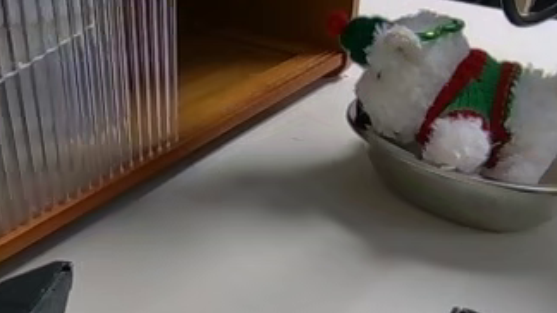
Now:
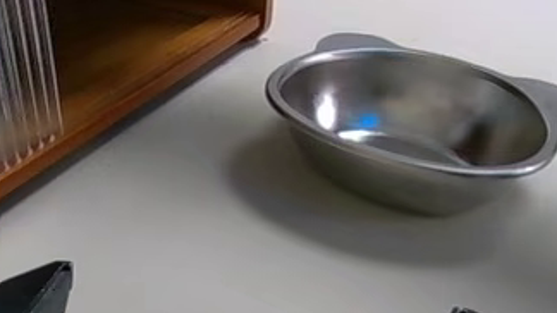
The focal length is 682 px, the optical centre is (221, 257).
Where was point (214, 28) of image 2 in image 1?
[301, 64]
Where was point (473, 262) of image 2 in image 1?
[531, 271]
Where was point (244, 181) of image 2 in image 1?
[325, 195]
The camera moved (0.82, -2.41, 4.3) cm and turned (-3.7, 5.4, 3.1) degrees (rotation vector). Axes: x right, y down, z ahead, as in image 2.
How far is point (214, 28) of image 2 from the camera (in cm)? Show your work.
Match in image 1: (301, 64)
Lens distortion: small
With the camera's turn undone = (301, 64) rotated by (3.7, -5.4, -3.1) degrees = (225, 14)
Parallax in y = 14 - 28 = -14 px
Pixels from centre = 14 - 257 = -243 px
Depth = (focal length × move down - pixels from centre × move ahead) / parallax = (682 × (-2.41) - (-243) × 4.3) / (-14) = (-1643.62 - (-1044.9)) / (-14) = -598.72 / (-14) = 42.8 cm
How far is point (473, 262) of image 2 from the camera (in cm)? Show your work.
Match in image 1: (531, 271)
Lens distortion: small
With the camera's turn undone = (531, 271) rotated by (3.7, -5.4, -3.1) degrees = (456, 213)
Parallax in y = 213 - 262 = -49 px
Pixels from centre = 213 - 257 = -44 px
Depth = (focal length × move down - pixels from centre × move ahead) / parallax = (682 × (-2.41) - (-44) × 4.3) / (-49) = (-1643.62 - (-189.2)) / (-49) = -1454.42 / (-49) = 29.7 cm
